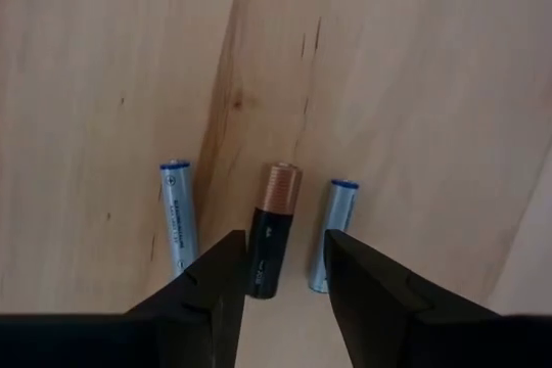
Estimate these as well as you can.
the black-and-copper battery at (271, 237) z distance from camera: 11.5 cm
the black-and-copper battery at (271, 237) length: 4.9 cm
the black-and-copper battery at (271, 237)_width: 1.4 cm
